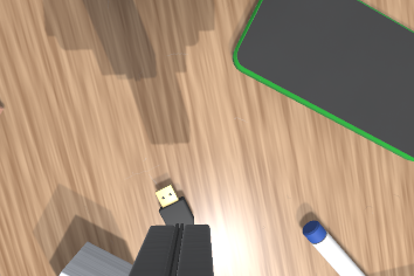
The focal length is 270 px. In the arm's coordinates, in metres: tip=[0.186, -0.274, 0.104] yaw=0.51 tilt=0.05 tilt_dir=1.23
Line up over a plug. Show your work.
Plug: at (173, 207)
Where the gripper would land: (184, 193)
Error right in the image ≈ -0.008 m
Error up in the image ≈ -0.007 m
Image right, in the arm's axes = (cos(yaw), sin(yaw)) = (cos(0.51), sin(0.51)) = (0.873, 0.488)
Image up, in the arm's axes = (-sin(yaw), cos(yaw)) = (-0.488, 0.873)
Move = error right × image right + error up × image up = -0.008 × (0.873, 0.488) + (-0.007) × (-0.488, 0.873) = (-0.004, -0.010) m
New position = tip + move = (0.186, -0.274) + (-0.004, -0.010) = (0.182, -0.284) m
Length of the move = √((-0.004)² + (-0.010)²) = 0.011 m
Already lined up (within 0.02 m)? 0.011 < 0.02, so yes
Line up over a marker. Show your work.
Marker: at (345, 268)
Where the gripper would land: (184, 193)
Error right in the image ≈ 0.109 m
Error up in the image ≈ -0.053 m
Image right, in the arm's axes = (cos(yaw), sin(yaw)) = (cos(0.51), sin(0.51)) = (0.873, 0.488)
Image up, in the arm's axes = (-sin(yaw), cos(yaw)) = (-0.488, 0.873)
Move = error right × image right + error up × image up = 0.109 × (0.873, 0.488) + (-0.053) × (-0.488, 0.873) = (0.121, 0.007) m
New position = tip + move = (0.186, -0.274) + (0.121, 0.007) = (0.307, -0.267) m
Length of the move = √(0.121² + 0.007²) = 0.121 m
Already lined up (within 0.02 m)? 0.121 ≥ 0.02, so no
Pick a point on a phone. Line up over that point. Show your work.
Phone: at (351, 63)
Where the gripper would land: (184, 193)
Error right in the image ≈ 0.110 m
Error up in the image ≈ 0.085 m
Image right, in the arm's axes = (cos(yaw), sin(yaw)) = (cos(0.51), sin(0.51)) = (0.873, 0.488)
Image up, in the arm's axes = (-sin(yaw), cos(yaw)) = (-0.488, 0.873)
Move = error right × image right + error up × image up = 0.110 × (0.873, 0.488) + 0.085 × (-0.488, 0.873) = (0.055, 0.128) m
New position = tip + move = (0.186, -0.274) + (0.055, 0.128) = (0.241, -0.146) m
Length of the move = √(0.055² + 0.128²) = 0.139 m
Already lined up (within 0.02 m)? 0.139 ≥ 0.02, so no
